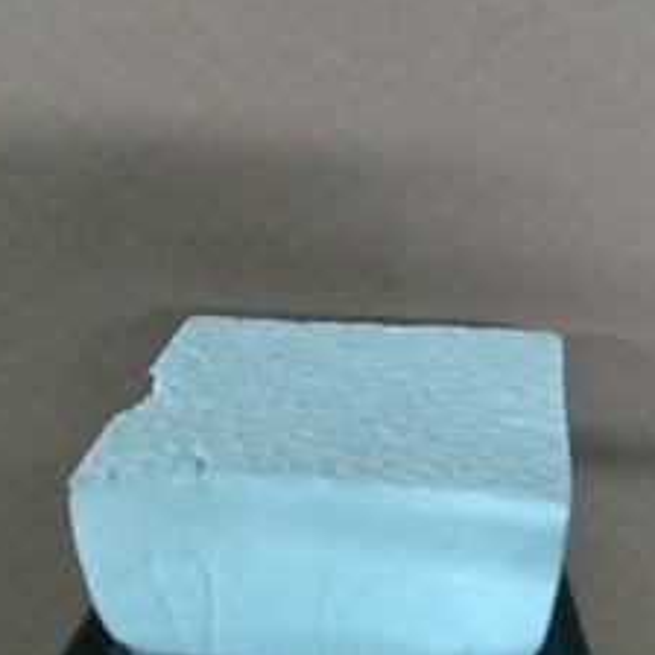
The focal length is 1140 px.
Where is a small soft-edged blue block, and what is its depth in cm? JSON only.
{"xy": [320, 527], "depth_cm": 12.0}
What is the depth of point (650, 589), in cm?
20.5
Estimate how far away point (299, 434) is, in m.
0.132
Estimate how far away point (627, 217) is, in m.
0.191
